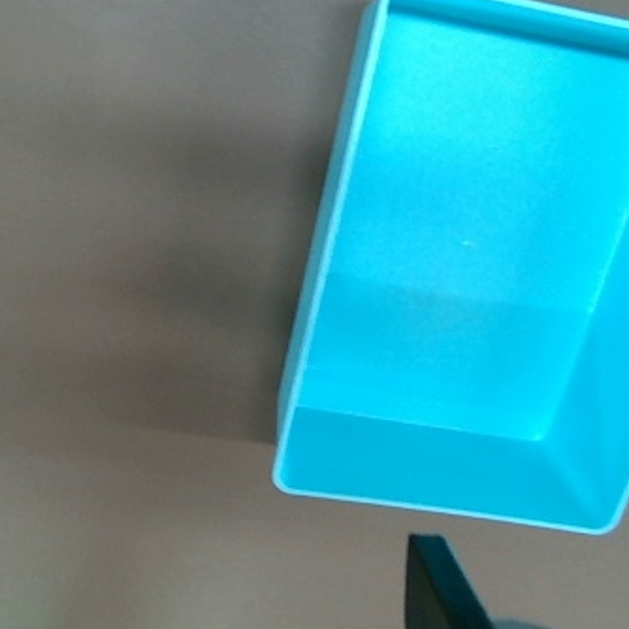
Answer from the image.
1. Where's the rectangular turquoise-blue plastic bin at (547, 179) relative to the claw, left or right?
Right
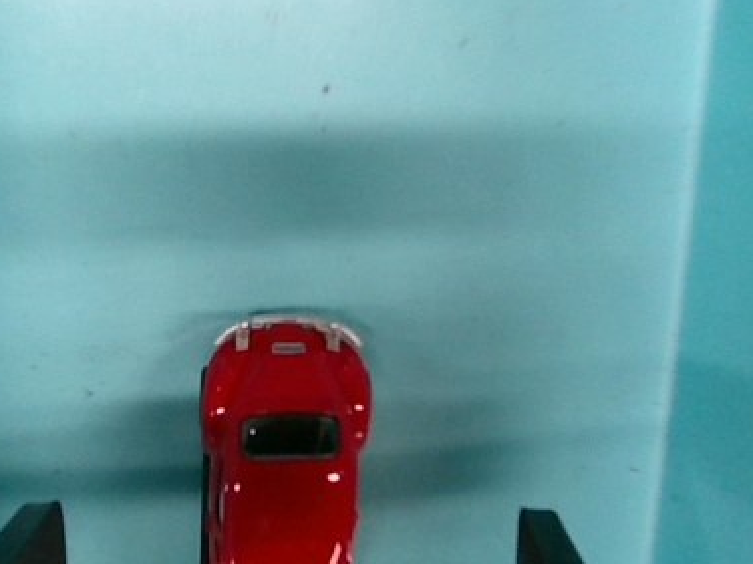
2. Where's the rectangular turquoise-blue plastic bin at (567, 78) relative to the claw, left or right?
Right
